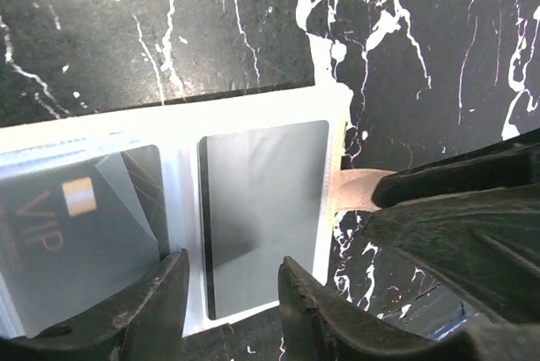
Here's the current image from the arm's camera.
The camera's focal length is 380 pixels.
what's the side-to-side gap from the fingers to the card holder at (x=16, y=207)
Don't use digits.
left sixty-five millimetres
